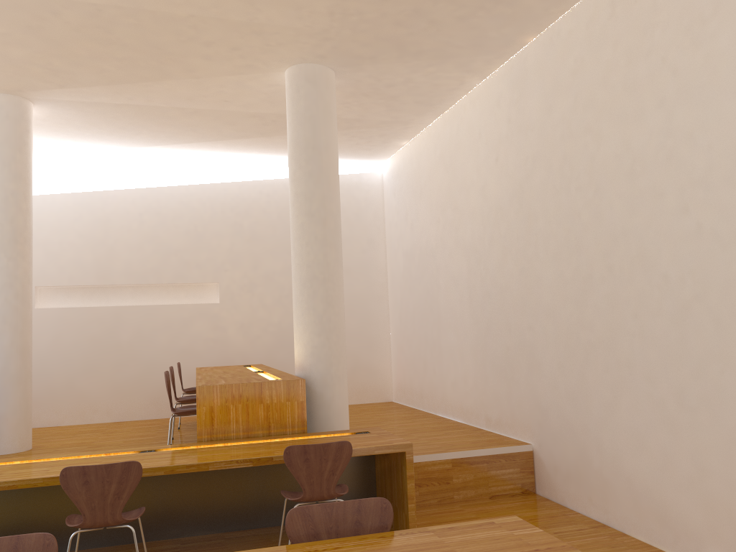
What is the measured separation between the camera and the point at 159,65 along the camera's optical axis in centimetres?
531

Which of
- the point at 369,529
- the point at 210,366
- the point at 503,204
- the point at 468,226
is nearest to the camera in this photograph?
the point at 369,529

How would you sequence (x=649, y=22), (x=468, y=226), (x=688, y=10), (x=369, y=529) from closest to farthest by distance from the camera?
(x=369, y=529) < (x=688, y=10) < (x=649, y=22) < (x=468, y=226)

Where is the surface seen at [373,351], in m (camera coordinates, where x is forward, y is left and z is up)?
(8.50, -0.07, -1.00)

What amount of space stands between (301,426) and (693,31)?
3419 mm

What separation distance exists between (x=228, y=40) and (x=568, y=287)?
10.3 feet

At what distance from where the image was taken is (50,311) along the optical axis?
24.7 ft

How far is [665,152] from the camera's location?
3.53 m

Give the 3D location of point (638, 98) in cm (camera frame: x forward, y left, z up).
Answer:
(373, -158, 104)

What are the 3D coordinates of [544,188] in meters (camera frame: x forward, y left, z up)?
(4.75, -1.31, 0.65)

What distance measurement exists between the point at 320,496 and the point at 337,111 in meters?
4.15

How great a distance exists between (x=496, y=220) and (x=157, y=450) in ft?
10.7

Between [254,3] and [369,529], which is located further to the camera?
[254,3]

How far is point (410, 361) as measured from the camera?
7.78 m

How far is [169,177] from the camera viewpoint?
8155 millimetres

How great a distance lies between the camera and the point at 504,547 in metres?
1.99

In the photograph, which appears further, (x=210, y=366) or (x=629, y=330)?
(x=210, y=366)

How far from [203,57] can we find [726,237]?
4.03 metres

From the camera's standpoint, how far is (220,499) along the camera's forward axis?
14.1 ft

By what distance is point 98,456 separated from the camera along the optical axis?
4031 millimetres

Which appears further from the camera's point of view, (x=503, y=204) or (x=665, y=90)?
(x=503, y=204)

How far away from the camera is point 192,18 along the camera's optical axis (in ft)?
15.0

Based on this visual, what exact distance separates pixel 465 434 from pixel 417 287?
7.53ft
